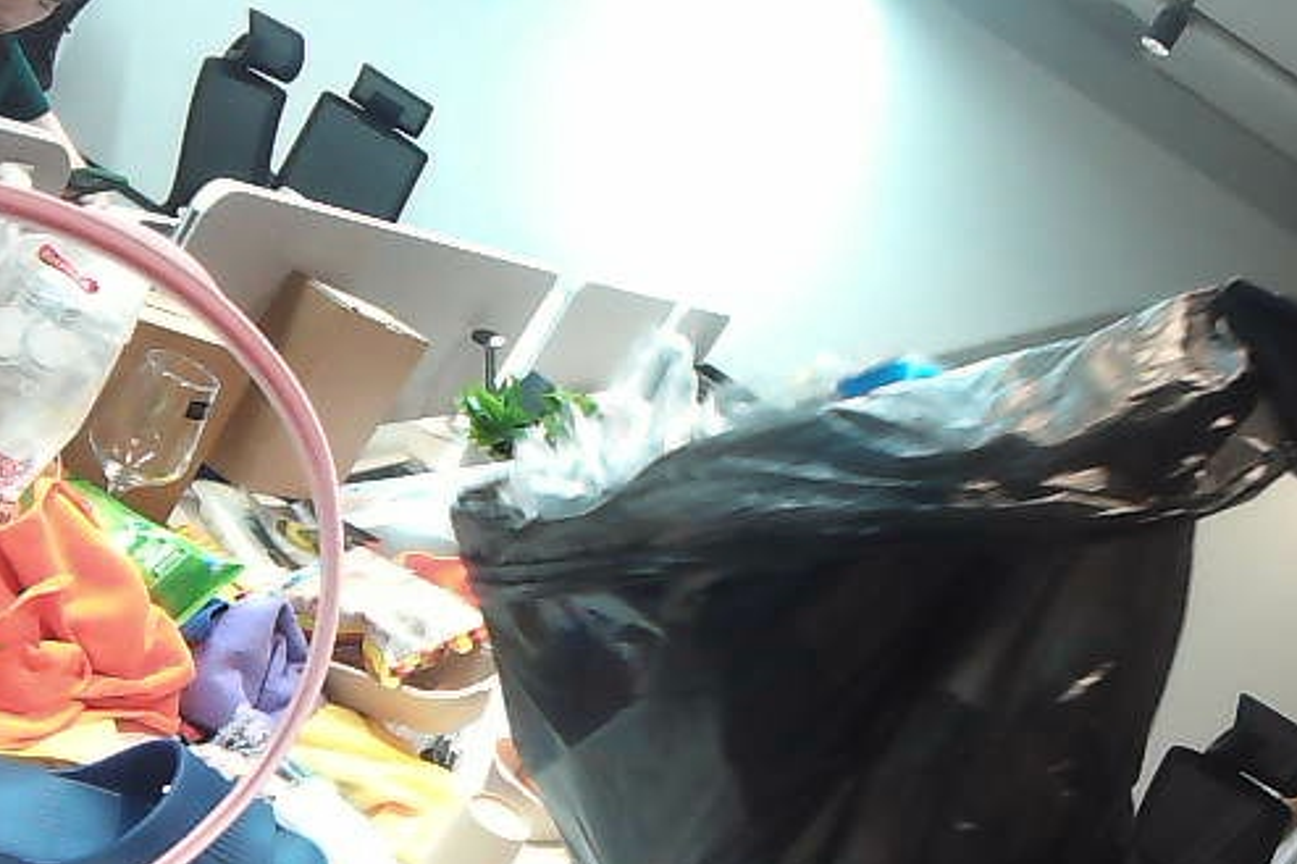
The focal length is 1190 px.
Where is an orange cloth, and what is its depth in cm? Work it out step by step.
Location: (82, 647)
Edges: (69, 488), (79, 719)
Size in the image = sqrt((79 - 69)^2 + (719 - 488)^2) = 231 px
Actual size: about 16.7 cm
Distance = focal length * actual size / size in the image = 1190 * 16.7 / 231 = 86.0 cm
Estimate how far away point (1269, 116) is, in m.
4.647
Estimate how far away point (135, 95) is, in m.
4.886
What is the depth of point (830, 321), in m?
5.007
